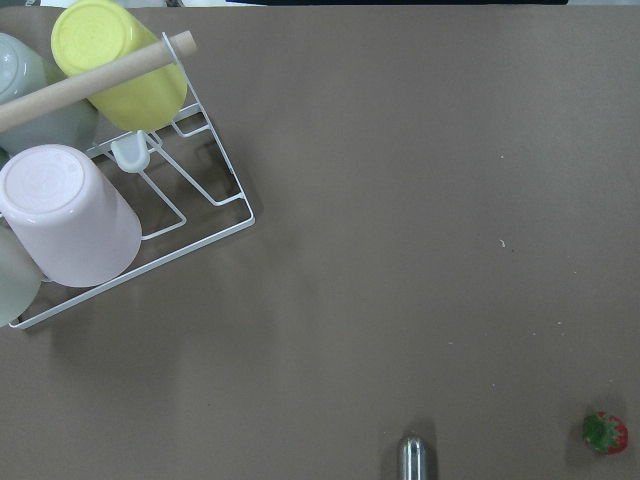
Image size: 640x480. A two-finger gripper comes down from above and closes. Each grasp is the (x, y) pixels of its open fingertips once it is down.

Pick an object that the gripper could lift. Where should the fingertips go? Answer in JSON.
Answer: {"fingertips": [[127, 199], [171, 133]]}

